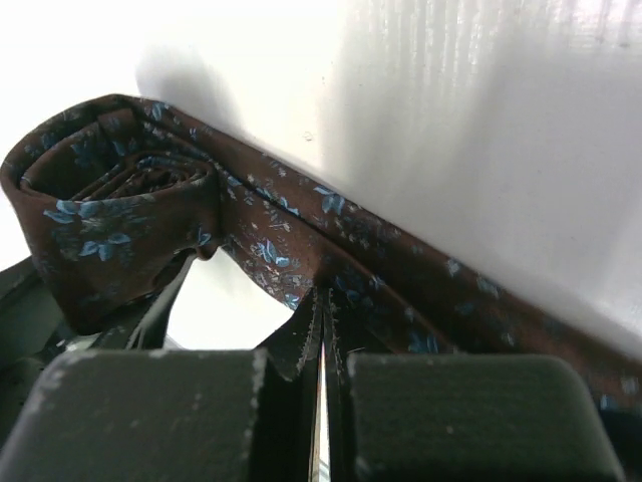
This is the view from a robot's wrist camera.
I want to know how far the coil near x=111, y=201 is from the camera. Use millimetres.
Depth: 132 mm.

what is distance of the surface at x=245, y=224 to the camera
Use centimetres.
16.9 cm.

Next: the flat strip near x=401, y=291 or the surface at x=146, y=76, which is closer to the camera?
That would be the flat strip near x=401, y=291.

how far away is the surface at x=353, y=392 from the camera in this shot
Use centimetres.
It's roughly 3.5 cm from the lens.

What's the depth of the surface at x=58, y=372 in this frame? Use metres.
It's 0.035 m away.

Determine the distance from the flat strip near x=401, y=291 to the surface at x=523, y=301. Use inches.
Approximately 1.5 in.

